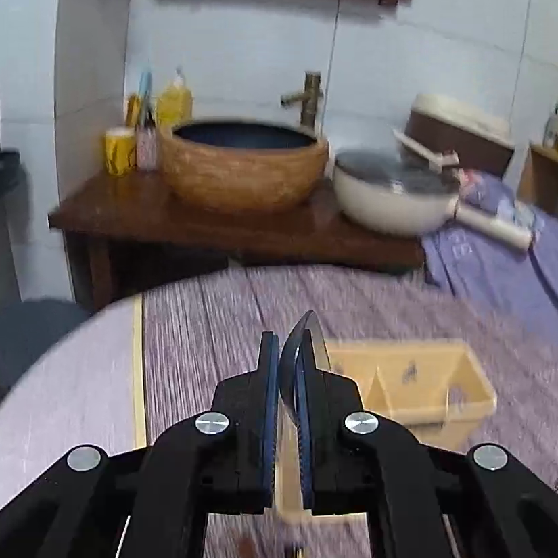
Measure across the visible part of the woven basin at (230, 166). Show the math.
Actual span ≈ 35.1 cm
Edges: (160, 166), (324, 166)
Span in pixels = 324 - 160 = 164 px
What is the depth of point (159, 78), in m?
1.099
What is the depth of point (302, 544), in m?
0.274
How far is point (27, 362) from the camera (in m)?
0.715
